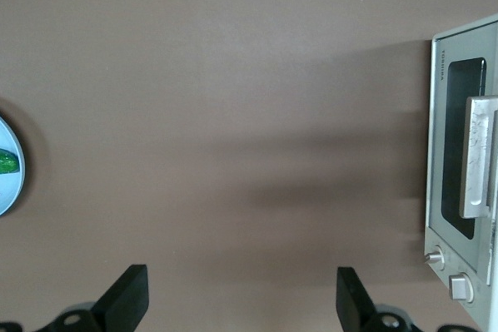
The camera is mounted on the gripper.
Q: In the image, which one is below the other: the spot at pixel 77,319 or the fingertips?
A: In the image, the spot at pixel 77,319 is below the fingertips.
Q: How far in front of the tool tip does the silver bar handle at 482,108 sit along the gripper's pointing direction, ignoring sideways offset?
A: 18.7 cm in the pointing direction.
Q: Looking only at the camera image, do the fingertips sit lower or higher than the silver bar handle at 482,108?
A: In the camera image, the fingertips appear lower than the silver bar handle at 482,108.
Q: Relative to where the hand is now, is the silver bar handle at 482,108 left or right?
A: The answer is right.
